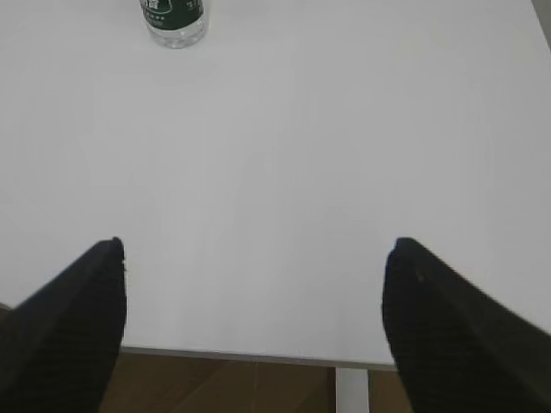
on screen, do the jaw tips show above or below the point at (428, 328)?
above

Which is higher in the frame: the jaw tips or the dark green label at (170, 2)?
the dark green label at (170, 2)

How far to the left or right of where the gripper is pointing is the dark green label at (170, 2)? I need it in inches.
2.6 inches left

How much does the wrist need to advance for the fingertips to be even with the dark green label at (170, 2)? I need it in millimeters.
370 millimeters

